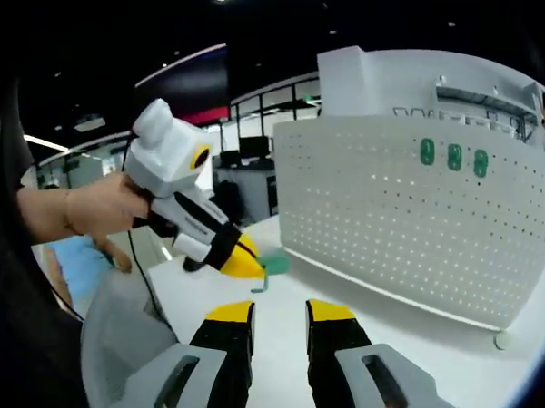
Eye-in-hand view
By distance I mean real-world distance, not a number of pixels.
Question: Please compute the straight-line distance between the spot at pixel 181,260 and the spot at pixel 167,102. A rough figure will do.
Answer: roughly 65 centimetres

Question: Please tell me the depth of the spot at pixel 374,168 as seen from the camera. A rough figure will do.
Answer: roughly 32 centimetres

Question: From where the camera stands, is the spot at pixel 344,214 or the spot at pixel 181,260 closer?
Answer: the spot at pixel 344,214

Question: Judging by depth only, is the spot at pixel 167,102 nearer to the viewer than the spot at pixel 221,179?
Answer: yes

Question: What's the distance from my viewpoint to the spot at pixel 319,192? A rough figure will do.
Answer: roughly 43 centimetres

